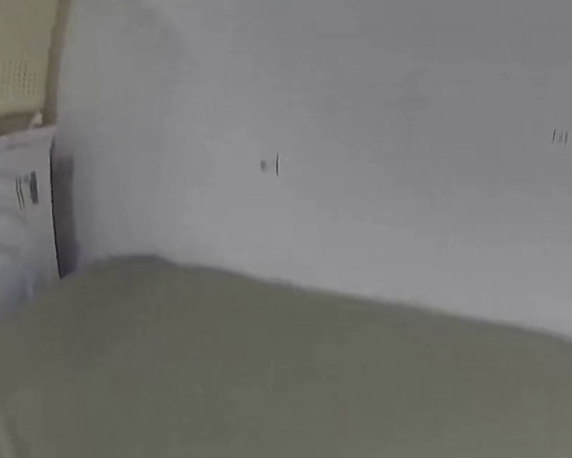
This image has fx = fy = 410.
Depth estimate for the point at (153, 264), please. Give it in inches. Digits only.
41.5
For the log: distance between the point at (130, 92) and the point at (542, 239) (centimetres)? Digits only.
110.6
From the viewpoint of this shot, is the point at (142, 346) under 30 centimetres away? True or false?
false
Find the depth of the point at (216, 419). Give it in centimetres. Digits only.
50.3
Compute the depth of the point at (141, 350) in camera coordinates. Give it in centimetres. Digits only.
66.2
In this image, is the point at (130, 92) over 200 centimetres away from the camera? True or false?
false
